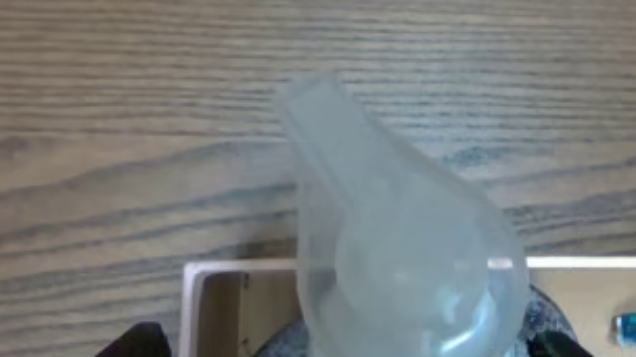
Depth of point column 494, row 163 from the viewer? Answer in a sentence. It's roughly 26.8 cm from the lens.
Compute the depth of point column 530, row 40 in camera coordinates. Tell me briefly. 27.4 cm from the camera.
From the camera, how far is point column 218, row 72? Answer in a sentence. The camera is 27.4 cm from point column 218, row 72.
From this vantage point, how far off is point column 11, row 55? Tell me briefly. 27.5 cm or so.
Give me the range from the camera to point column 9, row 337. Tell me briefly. 26.0 cm.
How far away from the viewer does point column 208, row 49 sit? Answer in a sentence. Point column 208, row 49 sits about 27.5 cm away.
